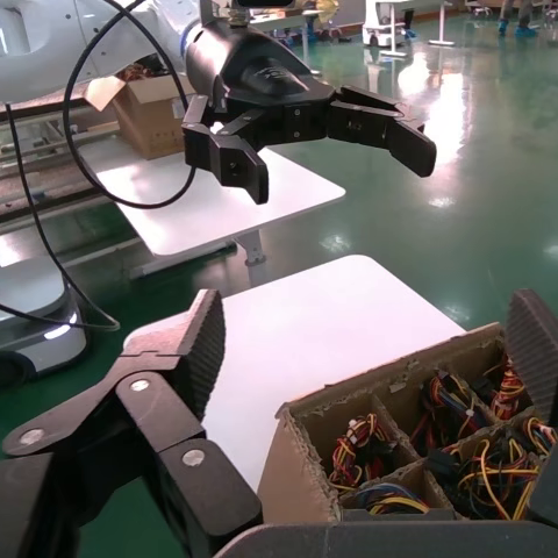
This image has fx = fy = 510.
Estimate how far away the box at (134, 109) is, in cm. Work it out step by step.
Real size ≈ 23.5 cm
Edge pixels: (134, 81), (135, 149)
Apparent size = √((135 − 134)² + (149 − 81)²) = 68 px
Distance = focal length × real size ÷ apparent size = 510 × 23.5 ÷ 68 = 176.2 cm
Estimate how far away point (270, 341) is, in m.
0.898
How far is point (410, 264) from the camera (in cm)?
221.2
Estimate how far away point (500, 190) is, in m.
2.764
